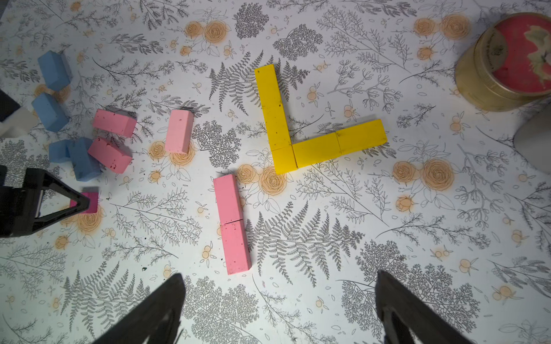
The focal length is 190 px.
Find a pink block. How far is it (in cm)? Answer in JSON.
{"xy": [180, 122], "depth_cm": 29.2}
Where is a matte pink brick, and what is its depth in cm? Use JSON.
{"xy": [234, 235], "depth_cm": 26.0}
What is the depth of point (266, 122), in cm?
27.7
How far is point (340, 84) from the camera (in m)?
0.288
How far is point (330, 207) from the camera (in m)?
0.265
